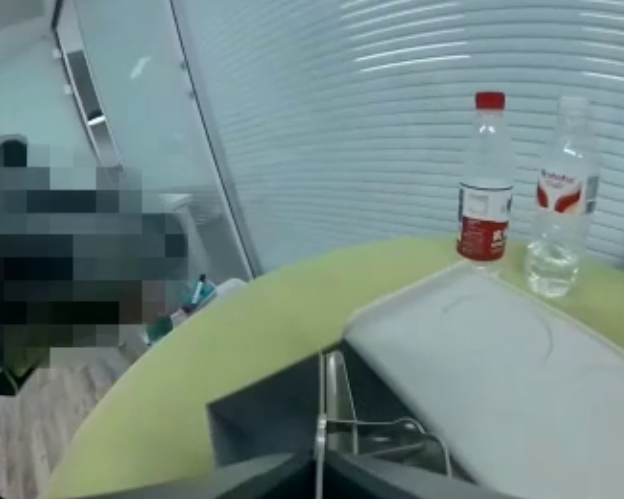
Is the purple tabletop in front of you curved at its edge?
The tabletop does have a curved edge, but it is yellow-green, not purple.
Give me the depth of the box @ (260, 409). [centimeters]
20.7 centimetres.
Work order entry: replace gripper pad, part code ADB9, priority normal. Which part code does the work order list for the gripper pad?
Part code ADB9
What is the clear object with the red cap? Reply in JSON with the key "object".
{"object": "plastic bottle"}
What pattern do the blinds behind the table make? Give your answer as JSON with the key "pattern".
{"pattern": "horizontal stripes"}
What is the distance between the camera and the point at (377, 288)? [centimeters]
41.2 centimetres.
